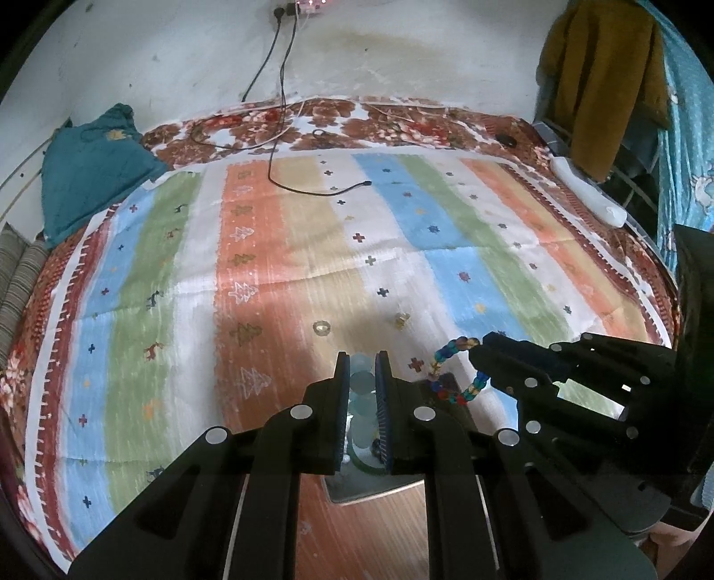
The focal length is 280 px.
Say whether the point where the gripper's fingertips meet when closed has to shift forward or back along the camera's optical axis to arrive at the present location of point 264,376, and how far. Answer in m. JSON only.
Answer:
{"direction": "forward", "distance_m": 0.147}

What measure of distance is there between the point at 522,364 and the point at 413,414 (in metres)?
0.086

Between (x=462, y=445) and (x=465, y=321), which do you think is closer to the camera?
(x=462, y=445)

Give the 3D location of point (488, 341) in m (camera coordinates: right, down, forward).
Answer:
(0.077, 0.029, 0.153)

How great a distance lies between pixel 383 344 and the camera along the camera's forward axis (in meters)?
0.328

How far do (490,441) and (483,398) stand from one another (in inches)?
10.14

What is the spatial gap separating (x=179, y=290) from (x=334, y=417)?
1.175ft

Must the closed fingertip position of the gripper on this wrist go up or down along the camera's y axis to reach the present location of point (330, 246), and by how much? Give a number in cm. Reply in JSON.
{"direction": "up", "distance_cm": 11.0}

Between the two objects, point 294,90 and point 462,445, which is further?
point 294,90

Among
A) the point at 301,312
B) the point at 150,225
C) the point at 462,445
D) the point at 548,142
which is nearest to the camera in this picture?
the point at 462,445

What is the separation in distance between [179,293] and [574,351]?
17.02 inches

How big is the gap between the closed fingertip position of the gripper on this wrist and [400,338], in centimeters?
21.3

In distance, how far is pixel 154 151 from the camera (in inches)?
22.26

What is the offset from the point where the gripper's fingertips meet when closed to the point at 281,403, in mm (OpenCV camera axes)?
(-84, 79, 132)

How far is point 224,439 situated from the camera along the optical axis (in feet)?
0.203

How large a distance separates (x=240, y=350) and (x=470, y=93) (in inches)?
48.80

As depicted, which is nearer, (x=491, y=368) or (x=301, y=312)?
(x=491, y=368)

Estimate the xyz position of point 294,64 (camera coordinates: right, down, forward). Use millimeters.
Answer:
(-227, -779, 664)

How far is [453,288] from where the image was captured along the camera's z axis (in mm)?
393

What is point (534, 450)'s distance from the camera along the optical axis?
56mm

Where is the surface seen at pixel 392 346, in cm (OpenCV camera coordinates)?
(3.7, 6.3, 32.8)

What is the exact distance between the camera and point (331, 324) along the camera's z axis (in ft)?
1.110

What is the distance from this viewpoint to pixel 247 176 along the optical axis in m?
0.529

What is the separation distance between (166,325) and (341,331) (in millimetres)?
237

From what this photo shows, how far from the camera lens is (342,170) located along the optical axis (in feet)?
1.900

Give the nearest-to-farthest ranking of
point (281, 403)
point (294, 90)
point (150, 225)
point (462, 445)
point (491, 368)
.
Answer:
point (462, 445)
point (491, 368)
point (281, 403)
point (150, 225)
point (294, 90)

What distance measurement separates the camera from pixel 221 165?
0.557 meters
